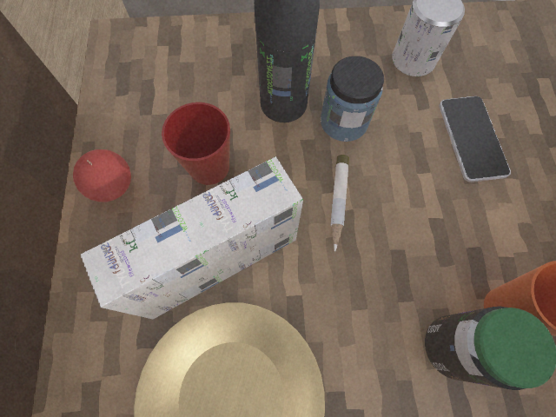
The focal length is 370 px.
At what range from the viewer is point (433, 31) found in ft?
1.724

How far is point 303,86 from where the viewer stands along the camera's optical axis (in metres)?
0.518

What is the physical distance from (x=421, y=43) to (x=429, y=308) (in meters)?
0.384

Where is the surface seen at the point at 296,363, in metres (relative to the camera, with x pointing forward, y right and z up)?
(0.447, 0.023, -0.188)

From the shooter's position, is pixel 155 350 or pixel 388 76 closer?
pixel 155 350

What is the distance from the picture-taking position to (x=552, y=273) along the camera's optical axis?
414 mm

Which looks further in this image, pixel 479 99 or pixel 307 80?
pixel 479 99

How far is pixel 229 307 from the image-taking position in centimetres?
46.4

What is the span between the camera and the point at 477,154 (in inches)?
21.87

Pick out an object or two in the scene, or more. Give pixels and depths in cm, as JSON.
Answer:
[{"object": "marker", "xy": [339, 197], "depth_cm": 51.9}, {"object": "can", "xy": [426, 35], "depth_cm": 53.5}, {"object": "box", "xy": [196, 243], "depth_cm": 35.5}, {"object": "phone", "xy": [473, 139], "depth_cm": 56.5}]

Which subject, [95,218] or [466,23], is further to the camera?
[466,23]

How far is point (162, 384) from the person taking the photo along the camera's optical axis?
1.441 ft

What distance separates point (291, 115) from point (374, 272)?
0.265m

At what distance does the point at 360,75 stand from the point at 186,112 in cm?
23.5

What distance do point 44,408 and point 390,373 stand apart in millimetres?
420

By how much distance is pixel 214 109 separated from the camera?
0.478 m

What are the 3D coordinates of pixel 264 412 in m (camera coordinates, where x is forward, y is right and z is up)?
(0.436, -0.016, -0.242)

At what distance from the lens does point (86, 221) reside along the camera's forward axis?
523 millimetres
